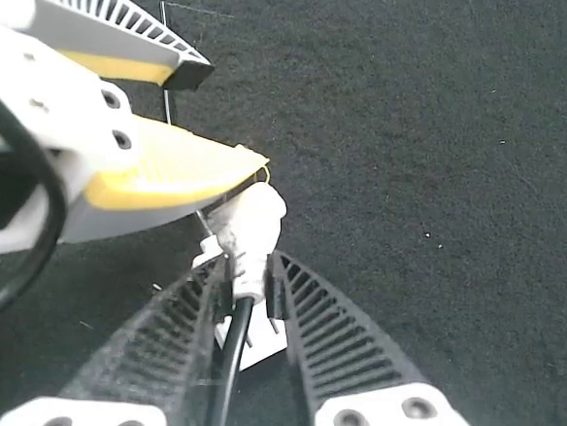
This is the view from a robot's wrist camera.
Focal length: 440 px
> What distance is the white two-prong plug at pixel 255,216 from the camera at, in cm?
13.2 centimeters
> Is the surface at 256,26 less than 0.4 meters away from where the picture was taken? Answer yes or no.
Yes
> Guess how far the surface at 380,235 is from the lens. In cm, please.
22.4 centimeters
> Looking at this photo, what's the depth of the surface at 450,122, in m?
0.261 meters
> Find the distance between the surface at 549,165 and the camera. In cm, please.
26.9 centimeters
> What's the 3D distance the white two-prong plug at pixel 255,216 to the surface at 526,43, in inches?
10.6 inches
